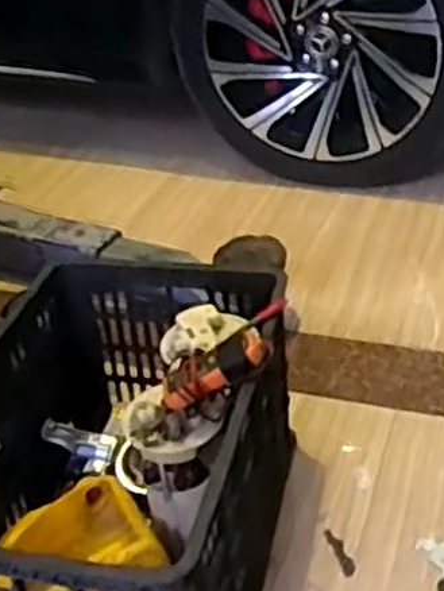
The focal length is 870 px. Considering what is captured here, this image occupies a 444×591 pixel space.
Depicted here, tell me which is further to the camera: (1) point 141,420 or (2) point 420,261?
(2) point 420,261

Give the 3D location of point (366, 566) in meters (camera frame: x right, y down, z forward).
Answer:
(0.174, 0.319, 1.108)

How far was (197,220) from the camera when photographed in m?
1.89

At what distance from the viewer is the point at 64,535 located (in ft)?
3.68

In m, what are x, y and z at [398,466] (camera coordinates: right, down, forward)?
(0.244, 0.230, 1.244)

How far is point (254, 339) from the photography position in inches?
39.50

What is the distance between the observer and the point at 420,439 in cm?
127.6

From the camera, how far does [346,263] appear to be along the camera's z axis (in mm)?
1669

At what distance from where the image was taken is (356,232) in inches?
69.56

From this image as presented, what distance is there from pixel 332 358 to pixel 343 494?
0.28 metres

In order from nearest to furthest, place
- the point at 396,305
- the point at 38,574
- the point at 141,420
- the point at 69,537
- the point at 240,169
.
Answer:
the point at 38,574, the point at 141,420, the point at 69,537, the point at 396,305, the point at 240,169

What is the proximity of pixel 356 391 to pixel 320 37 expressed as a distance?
31.07 inches

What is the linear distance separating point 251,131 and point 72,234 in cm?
51.8

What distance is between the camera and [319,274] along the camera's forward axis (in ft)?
5.40

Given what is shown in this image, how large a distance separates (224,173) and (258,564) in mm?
1220

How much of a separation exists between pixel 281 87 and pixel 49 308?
3.014ft

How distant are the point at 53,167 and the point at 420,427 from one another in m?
1.21

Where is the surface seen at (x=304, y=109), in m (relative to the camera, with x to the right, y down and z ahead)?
(0.181, -0.407, 1.870)

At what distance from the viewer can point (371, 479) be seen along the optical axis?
1227 mm

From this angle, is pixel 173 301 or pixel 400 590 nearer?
pixel 400 590

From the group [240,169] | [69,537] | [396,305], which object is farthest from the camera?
[240,169]

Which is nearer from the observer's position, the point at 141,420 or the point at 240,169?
the point at 141,420

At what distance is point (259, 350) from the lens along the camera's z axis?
990 mm
